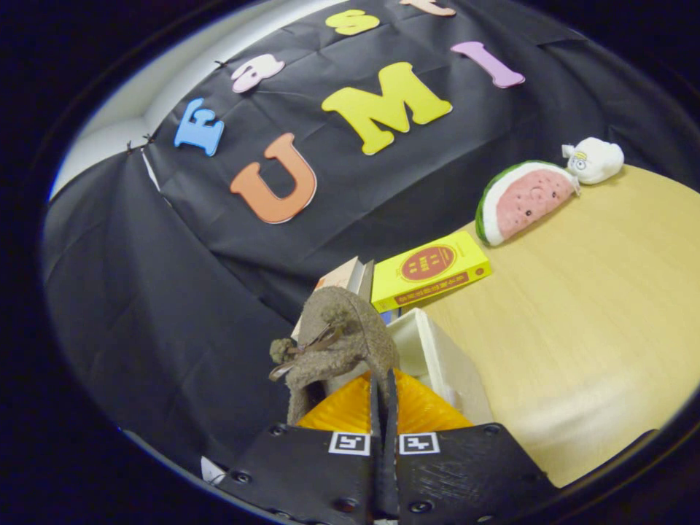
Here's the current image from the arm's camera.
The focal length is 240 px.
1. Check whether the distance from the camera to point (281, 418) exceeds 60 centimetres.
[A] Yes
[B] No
[A] Yes
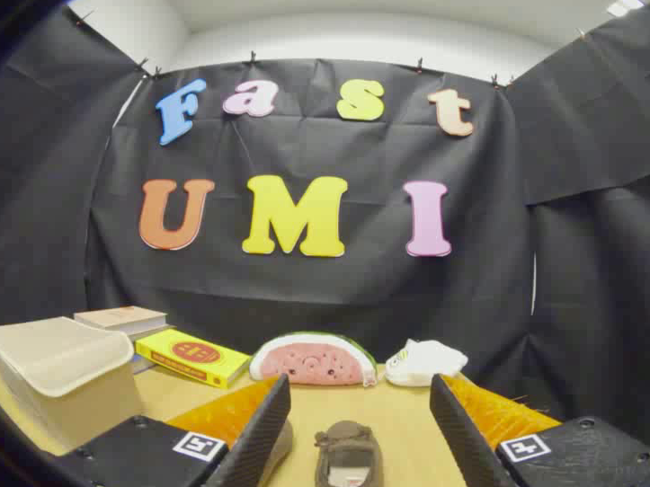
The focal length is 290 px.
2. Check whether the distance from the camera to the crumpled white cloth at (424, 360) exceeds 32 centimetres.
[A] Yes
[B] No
[A] Yes
